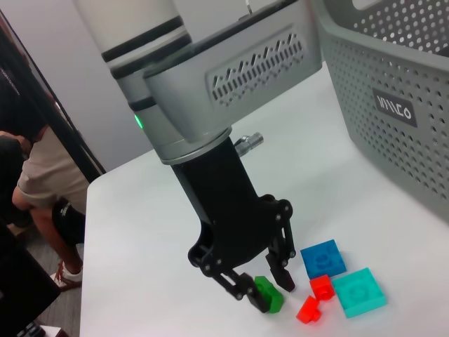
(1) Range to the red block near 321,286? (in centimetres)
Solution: Depth: 33.9 cm.
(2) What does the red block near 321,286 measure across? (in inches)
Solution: 0.6 in wide.
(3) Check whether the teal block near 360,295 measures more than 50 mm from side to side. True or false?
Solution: false
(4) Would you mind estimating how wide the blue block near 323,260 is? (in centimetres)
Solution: Somewhere near 3.1 cm.
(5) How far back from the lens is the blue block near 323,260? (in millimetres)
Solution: That's 366 mm.
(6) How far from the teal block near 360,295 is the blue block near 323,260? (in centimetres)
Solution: About 4.8 cm apart.
